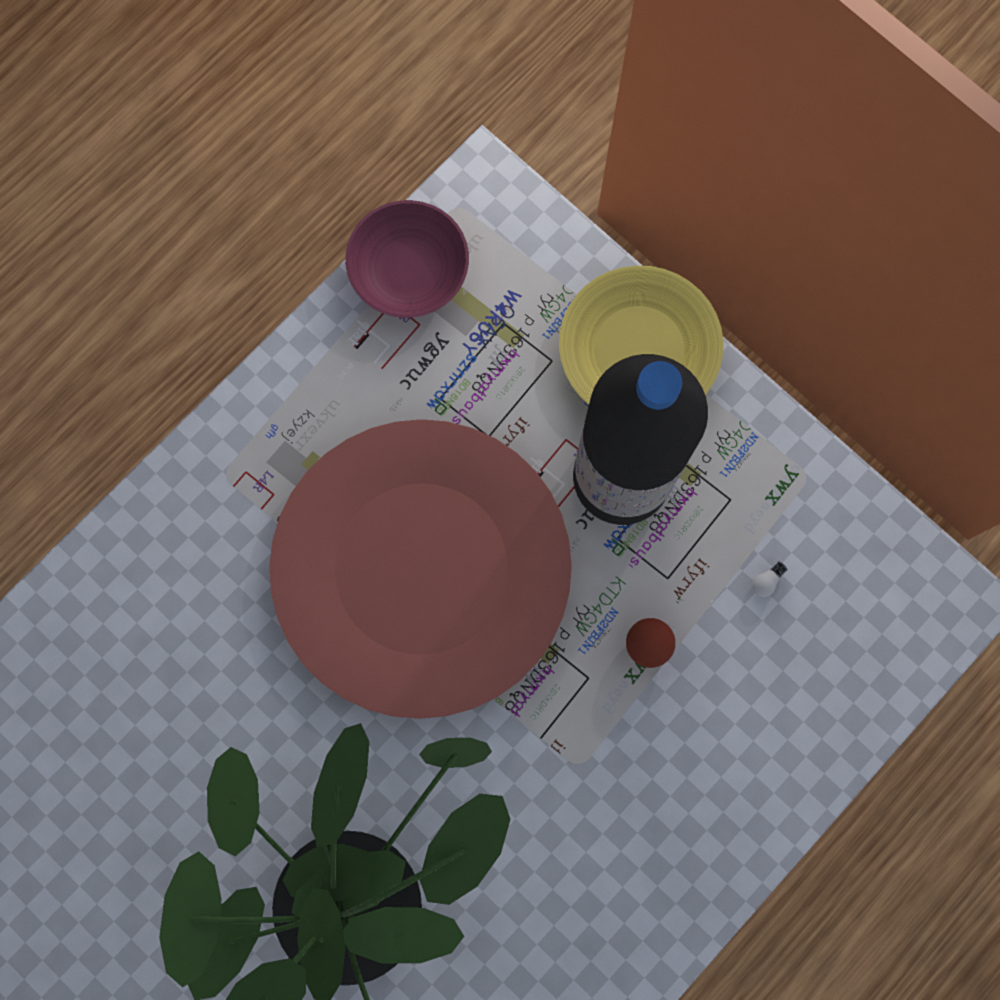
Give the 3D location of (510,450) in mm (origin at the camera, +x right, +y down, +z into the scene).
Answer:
(9, -44, 1282)

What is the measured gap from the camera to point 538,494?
4.188 feet

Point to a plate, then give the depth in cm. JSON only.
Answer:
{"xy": [420, 569], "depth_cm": 127.5}

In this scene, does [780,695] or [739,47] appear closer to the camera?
[780,695]

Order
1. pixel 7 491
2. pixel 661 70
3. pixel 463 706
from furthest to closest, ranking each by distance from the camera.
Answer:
pixel 7 491
pixel 661 70
pixel 463 706

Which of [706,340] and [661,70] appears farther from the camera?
[661,70]

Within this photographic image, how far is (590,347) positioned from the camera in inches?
51.67

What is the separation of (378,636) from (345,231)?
36.43 inches

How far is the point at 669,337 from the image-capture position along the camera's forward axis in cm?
131.6

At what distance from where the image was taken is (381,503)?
1287 mm

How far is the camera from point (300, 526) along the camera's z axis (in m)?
1.27

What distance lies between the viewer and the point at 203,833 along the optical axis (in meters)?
1.24

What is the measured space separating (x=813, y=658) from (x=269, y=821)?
49.1cm

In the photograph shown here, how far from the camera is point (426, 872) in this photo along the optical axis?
0.87 meters

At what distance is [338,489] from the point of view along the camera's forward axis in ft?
4.20

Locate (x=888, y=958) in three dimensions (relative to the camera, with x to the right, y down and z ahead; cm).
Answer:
(49.6, 58.6, 185.0)

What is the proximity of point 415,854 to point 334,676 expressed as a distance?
0.17 meters

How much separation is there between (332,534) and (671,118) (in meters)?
0.67

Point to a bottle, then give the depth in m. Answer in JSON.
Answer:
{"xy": [638, 437], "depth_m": 1.034}
